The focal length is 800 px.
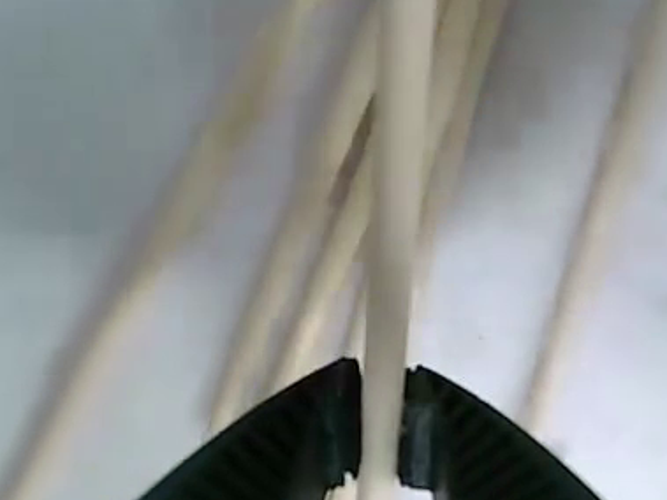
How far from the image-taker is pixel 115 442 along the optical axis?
174 mm

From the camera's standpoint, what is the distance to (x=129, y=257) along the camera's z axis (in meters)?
0.155

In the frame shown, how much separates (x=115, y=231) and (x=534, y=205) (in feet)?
0.256

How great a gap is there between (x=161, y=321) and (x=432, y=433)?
6.6 centimetres

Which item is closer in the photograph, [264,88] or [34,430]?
[264,88]

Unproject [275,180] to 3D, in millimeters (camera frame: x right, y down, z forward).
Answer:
(-10, -13, 147)

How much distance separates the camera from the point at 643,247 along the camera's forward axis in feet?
0.486

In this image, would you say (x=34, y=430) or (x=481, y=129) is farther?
(x=34, y=430)

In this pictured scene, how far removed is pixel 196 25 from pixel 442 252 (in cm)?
5.9

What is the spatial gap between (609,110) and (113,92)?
8.6 centimetres

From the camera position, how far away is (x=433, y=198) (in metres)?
0.147

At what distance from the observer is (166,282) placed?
6.17 inches

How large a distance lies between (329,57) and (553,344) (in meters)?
0.072

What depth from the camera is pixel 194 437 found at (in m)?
0.172

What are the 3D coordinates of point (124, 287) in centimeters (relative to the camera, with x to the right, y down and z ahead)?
(-4.0, 0.7, 15.8)

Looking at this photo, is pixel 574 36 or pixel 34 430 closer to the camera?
pixel 574 36

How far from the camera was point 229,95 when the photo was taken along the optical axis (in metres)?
0.141

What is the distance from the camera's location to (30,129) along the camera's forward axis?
0.145 metres

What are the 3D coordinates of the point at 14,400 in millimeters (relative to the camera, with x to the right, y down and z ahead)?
(-65, 31, 170)

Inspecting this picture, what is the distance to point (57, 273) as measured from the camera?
0.157m

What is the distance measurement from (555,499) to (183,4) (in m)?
0.096
